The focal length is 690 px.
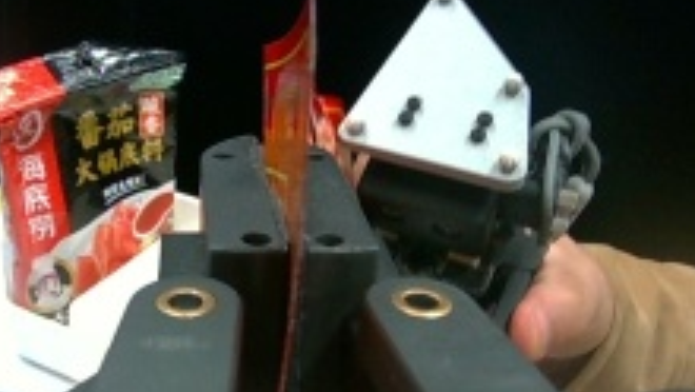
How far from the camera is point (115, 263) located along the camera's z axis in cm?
46.1

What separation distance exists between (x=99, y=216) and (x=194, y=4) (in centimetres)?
66.0

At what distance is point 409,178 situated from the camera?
0.23m

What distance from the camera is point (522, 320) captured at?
237mm

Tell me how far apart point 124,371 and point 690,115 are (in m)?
0.88

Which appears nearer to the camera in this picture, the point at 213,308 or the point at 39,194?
the point at 213,308

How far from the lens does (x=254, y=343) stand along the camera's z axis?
3.54 inches

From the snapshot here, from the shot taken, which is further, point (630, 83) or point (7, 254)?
point (630, 83)

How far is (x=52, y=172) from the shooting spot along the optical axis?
0.41 meters

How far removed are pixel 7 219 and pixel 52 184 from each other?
3.5 cm

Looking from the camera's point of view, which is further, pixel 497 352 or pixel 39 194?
pixel 39 194

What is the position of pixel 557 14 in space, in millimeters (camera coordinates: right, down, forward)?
(234, -208, 856)

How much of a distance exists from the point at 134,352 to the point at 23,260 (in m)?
0.39

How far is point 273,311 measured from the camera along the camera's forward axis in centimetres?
8.9

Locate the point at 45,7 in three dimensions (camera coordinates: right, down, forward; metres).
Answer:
(-0.581, -0.366, 1.259)

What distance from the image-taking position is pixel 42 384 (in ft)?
1.39

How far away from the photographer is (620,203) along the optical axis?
891 millimetres
